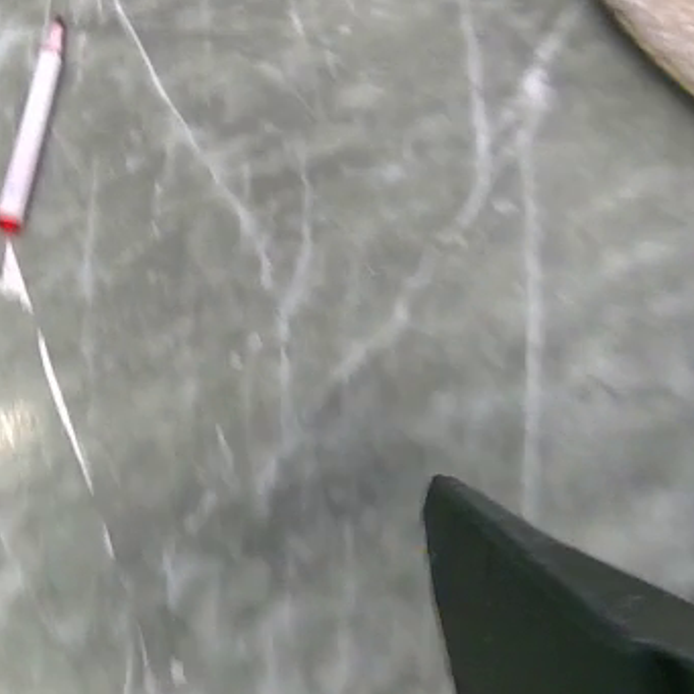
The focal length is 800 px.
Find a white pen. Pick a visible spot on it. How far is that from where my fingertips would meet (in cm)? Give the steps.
Where the fingertips would meet: at (205, 490), depth ≈ 14.9 cm
White pen: at (11, 206), depth ≈ 29.4 cm
Ahead = object depth − fingertip depth = 29.4 − 14.9 = 14.5 cm
Right of the fingertips ≈ -7.8 cm
Down from the fingertips ≈ -8.8 cm
Straight-line distance = √(ahead² + right² + down²) = √(14.5² + (-7.8)² + (-8.8)²) = 18.7 cm
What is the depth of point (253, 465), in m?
0.311
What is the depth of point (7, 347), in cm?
29.9
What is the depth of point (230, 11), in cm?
32.1
